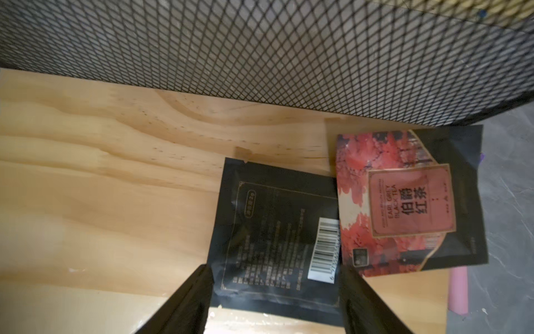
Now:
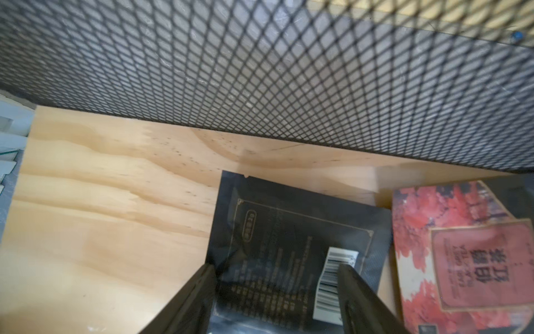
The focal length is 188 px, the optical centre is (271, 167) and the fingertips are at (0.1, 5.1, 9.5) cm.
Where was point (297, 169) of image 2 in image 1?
[255, 126]
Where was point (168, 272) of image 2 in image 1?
[147, 220]
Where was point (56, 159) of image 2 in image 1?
[25, 120]
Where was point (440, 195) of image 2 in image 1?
[375, 140]
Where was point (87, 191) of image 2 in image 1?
[58, 149]
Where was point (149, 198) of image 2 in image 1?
[118, 155]
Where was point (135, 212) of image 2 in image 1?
[105, 168]
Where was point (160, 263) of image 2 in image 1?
[135, 211]
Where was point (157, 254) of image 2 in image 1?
[132, 204]
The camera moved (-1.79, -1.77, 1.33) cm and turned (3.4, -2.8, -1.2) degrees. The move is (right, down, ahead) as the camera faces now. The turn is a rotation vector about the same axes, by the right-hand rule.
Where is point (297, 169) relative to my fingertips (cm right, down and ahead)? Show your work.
In image 1: (255, 126)
Lens distortion: small
Without the rotation = (255, 126) rotated by (-3.4, 2.8, 1.2) degrees = (265, 137)
Disparity in x = 265 - 297 = -32 px
Pixels from centre = 265 - 271 = -6 px
Depth = (focal length * move right - pixels from centre * move ahead) / disparity = (188 * (-1.79) - (-6) * 1.33) / (-32) = (-336.52 - (-7.98)) / (-32) = -328.54 / (-32) = 10.3 cm
Right of the camera = (x - centre x) * depth / focal length = (297 - 271) * 10.3 / 188 = 1.4 cm
Down from the camera = (y - centre y) * depth / focal length = (169 - 167) * 10.3 / 188 = 0.1 cm
From the fingertips = (right, down, depth) - fingertips = (1.4, 0.1, 10.3) - (0.1, 5.1, 9.5) = (1.3, -5.0, 0.8) cm
If I closed now, would that point be between the fingertips? no
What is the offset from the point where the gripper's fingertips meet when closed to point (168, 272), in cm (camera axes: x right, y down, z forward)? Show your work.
In image 1: (147, 220)
Lens distortion: small
Without the rotation = (147, 220) rotated by (-3.4, 2.8, 1.2) degrees = (157, 228)
Disparity in y = 228 - 272 = -44 px
Pixels from centre = 228 - 167 = 61 px
Depth = (focal length * move down - pixels from centre * move ahead) / disparity = (188 * (-1.77) - 61 * 1.33) / (-44) = (-332.76 - 81.13) / (-44) = -413.89 / (-44) = 9.4 cm
Right of the camera ~ -5.2 cm
Down from the camera ~ 4.9 cm
From the fingertips = (right, down, depth) - fingertips = (-5.2, 4.9, 9.4) - (0.1, 5.1, 9.5) = (-5.3, -0.2, -0.1) cm
If I closed now, would that point be between the fingertips? no
